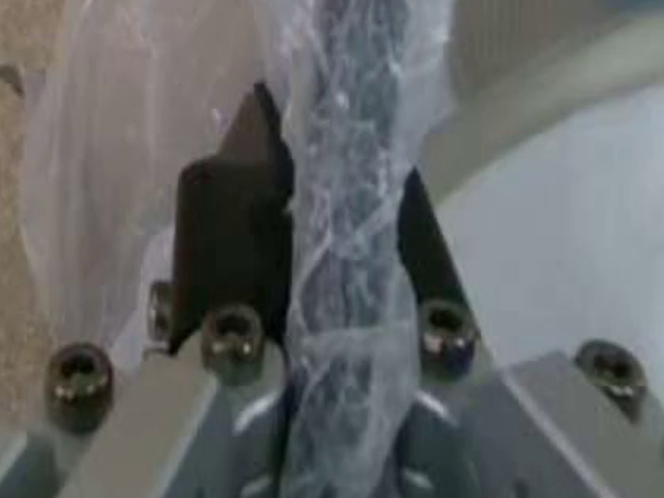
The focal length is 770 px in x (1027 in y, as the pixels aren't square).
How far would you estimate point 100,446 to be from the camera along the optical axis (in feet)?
0.27

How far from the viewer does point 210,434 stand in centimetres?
8.9

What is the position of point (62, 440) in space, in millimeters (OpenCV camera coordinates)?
(-33, 18, 92)

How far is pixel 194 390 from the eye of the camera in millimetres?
89

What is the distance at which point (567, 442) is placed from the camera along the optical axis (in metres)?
0.09

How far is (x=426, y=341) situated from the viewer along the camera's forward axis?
105 millimetres

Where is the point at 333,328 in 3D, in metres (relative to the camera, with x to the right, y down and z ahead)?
(0.000, 0.007, 0.101)

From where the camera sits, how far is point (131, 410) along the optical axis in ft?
0.28

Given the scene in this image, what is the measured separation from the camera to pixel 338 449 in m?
0.10

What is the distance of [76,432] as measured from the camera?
0.09m

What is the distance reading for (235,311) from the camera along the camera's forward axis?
0.10 m
